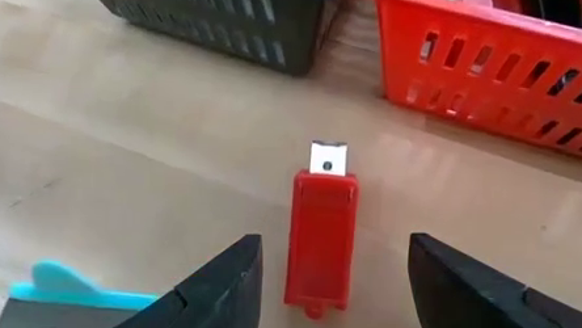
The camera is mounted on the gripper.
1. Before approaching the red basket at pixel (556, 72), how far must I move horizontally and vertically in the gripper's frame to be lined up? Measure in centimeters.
The gripper should go 5.3 centimeters right and 4.3 centimeters up.
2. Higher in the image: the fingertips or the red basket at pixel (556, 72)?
The red basket at pixel (556, 72) is higher in the image.
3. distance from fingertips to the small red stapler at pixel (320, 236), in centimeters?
It measures 0.7 centimeters.
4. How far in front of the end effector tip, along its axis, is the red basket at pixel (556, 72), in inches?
0.5 inches in the pointing direction.
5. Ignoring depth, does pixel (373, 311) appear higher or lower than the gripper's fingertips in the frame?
Pixel (373, 311) is lower in the frame.
